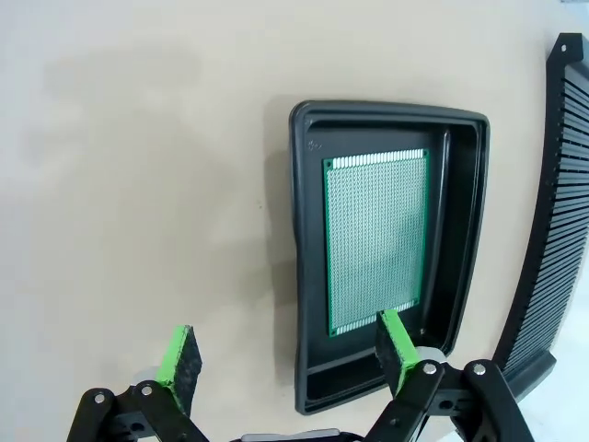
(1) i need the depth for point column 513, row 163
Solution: 0.249 meters, roughly.
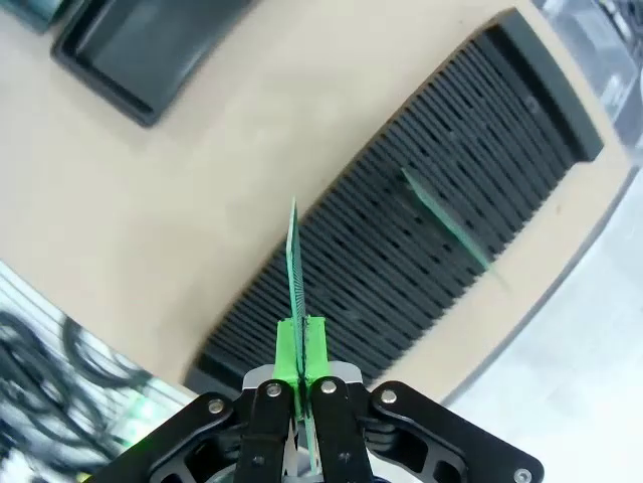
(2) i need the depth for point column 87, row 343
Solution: 0.511 meters, roughly.
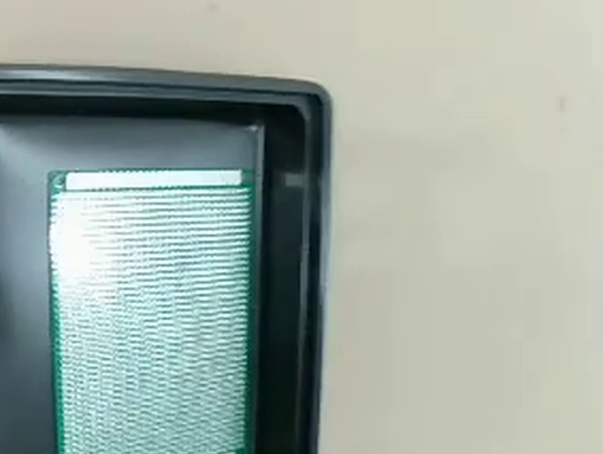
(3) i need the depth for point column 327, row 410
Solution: 0.331 meters, roughly.
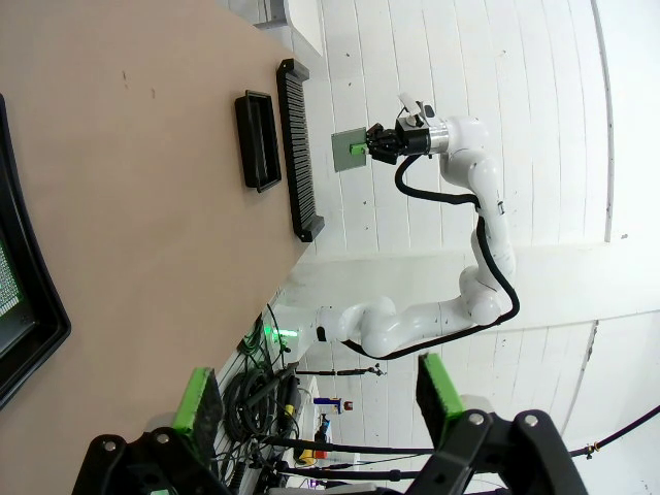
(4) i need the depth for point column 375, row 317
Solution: 1.106 meters, roughly.
